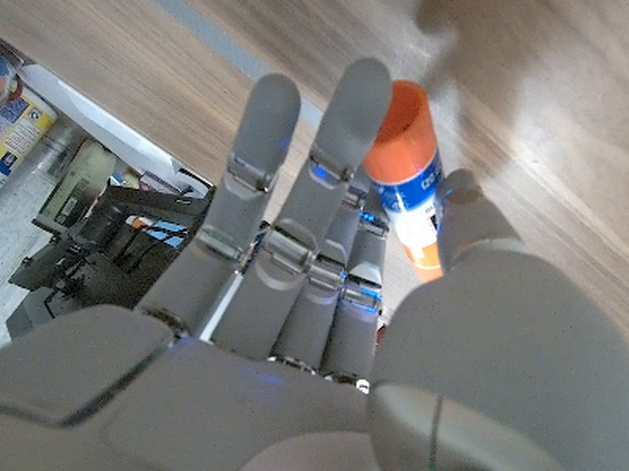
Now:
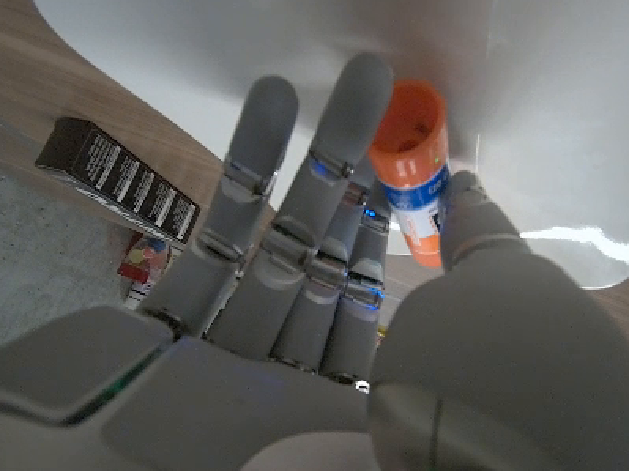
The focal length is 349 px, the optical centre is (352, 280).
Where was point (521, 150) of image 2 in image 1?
out of view
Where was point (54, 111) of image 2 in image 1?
out of view
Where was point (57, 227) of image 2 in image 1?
out of view
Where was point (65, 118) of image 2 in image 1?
out of view
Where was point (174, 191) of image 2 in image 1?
out of view
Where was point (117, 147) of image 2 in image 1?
out of view
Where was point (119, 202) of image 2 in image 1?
out of view
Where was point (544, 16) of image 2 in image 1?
out of view
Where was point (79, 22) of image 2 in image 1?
out of view
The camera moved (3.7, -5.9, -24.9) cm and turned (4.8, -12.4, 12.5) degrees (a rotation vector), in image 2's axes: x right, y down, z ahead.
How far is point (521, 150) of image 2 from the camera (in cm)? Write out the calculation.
In image 1: out of view, so can't triangulate
Depth by eye ≈ 12.5 cm
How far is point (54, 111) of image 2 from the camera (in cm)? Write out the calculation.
In image 1: out of view, so can't triangulate
Depth by eye ≈ 27.9 cm
